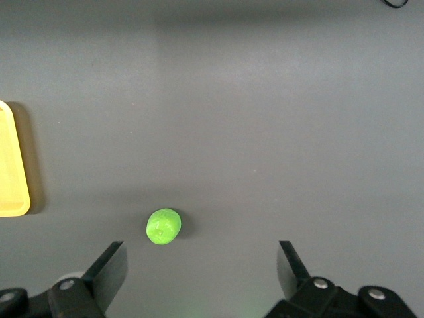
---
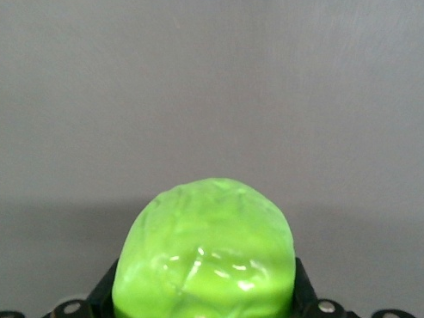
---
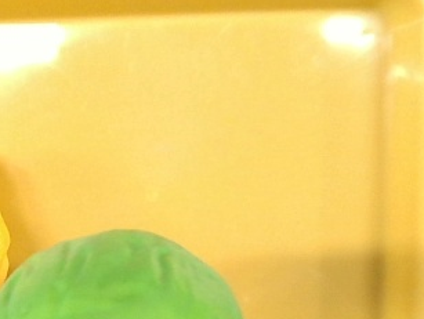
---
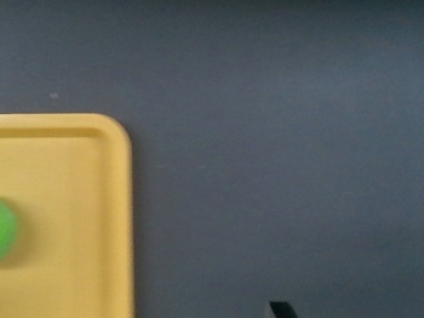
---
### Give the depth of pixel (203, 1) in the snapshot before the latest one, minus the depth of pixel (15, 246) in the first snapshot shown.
-12.3 inches

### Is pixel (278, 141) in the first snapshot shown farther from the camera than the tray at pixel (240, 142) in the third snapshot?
Yes

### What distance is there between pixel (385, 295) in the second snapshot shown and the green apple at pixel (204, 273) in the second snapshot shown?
Approximately 9.9 inches

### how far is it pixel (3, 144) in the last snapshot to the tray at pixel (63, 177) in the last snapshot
Approximately 2.8 inches

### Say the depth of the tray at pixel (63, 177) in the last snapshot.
Approximately 18.7 inches

